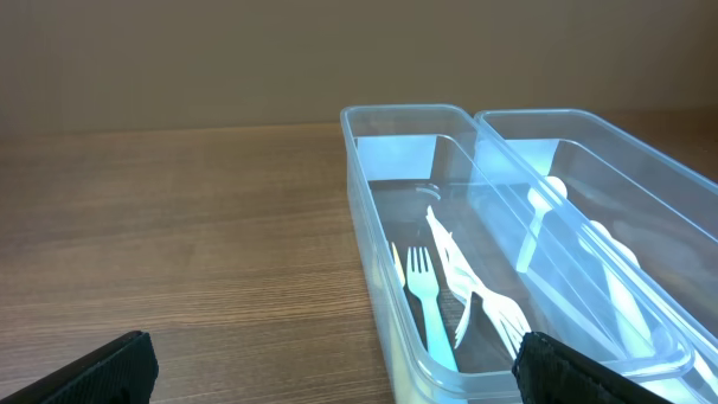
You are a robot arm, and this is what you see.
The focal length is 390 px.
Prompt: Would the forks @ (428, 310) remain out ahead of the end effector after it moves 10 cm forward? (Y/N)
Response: Y

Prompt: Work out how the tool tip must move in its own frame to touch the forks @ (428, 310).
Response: It's 2.9 in to the right, 5.3 in down and 6.9 in forward in the gripper's frame.

